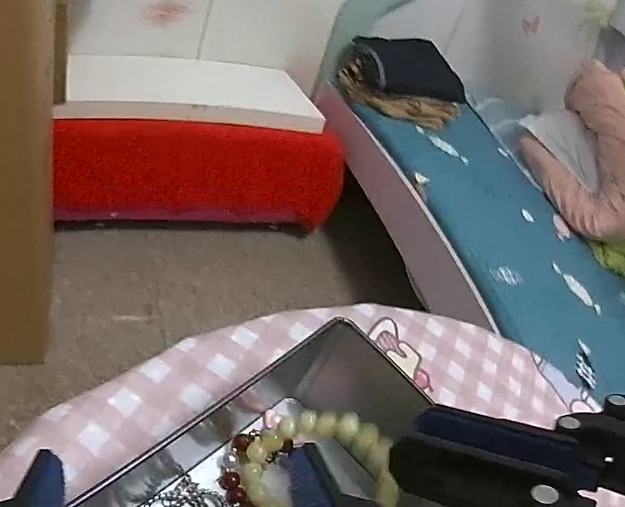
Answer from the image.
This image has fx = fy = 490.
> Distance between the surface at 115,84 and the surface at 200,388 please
Estimated: 105.3 cm.
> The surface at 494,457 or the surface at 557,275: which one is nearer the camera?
The surface at 494,457 is in front.
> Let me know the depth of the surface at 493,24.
154.2 cm from the camera.
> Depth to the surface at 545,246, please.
Close to 117.5 cm.
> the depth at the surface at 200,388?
It's roughly 23.0 cm from the lens.
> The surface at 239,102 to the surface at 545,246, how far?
Looks like 83.3 cm.
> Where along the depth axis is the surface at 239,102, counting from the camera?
I'd say 117.8 cm.
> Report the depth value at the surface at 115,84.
The depth is 107.8 cm.
